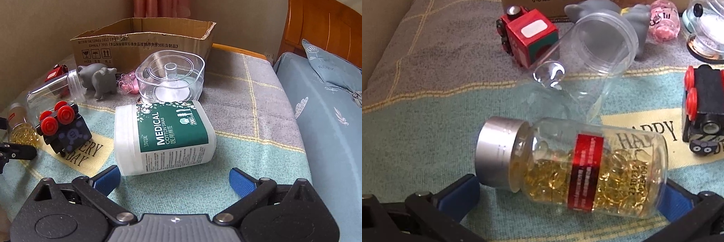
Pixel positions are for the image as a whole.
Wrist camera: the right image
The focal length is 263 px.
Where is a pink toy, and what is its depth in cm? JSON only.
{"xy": [664, 25], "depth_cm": 23.3}
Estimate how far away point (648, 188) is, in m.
0.12
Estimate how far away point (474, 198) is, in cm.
12.8
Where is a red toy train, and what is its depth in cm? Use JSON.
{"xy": [528, 38], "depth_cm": 17.2}
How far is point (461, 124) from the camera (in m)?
0.18
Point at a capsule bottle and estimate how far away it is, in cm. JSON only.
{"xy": [576, 164], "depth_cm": 11.4}
